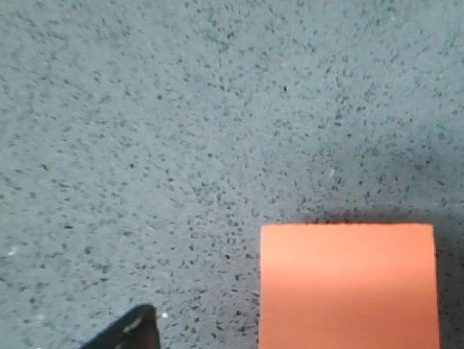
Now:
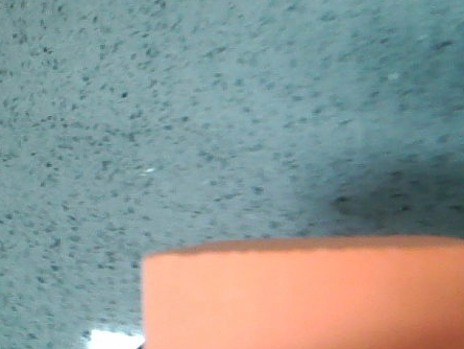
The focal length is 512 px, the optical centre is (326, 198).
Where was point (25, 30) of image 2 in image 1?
out of view
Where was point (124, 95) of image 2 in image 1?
out of view
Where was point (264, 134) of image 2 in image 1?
out of view
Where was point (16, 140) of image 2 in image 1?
out of view
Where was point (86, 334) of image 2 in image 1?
out of view
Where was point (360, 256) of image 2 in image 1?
moved
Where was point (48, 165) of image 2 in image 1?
out of view
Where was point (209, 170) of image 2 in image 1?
out of view
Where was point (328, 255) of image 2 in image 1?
moved
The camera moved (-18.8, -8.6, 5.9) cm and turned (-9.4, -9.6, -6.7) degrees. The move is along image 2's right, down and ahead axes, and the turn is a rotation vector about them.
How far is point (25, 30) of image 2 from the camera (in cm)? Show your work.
Same point in image 1: out of view, so can't triangulate
Depth ≈ 21.2 cm
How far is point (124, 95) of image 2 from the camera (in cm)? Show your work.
Same point in image 1: out of view, so can't triangulate
Depth ≈ 20.6 cm
